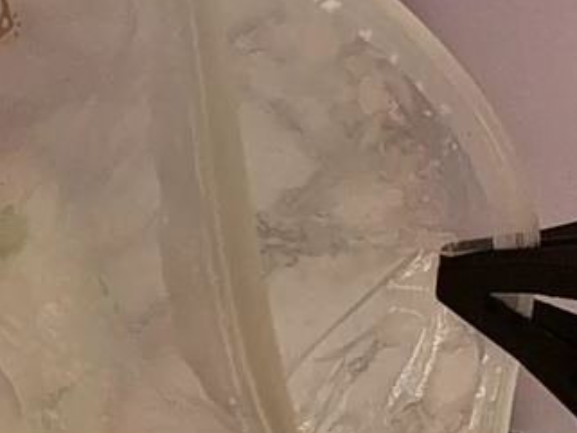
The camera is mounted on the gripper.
Depth reading at the spot at pixel [513, 97], in cm?

61.4

So how far away from us is the spot at pixel [559, 423] in this picture, in cm?

66.5

Compute the norm of the vector from the spot at pixel [536, 108] to the spot at pixel [513, 97]. [cm]

2.9

How far does the camera sit from the spot at pixel [536, 108], in cm?

60.0

The spot at pixel [477, 266] is how far from the camera, in cm?

16.7

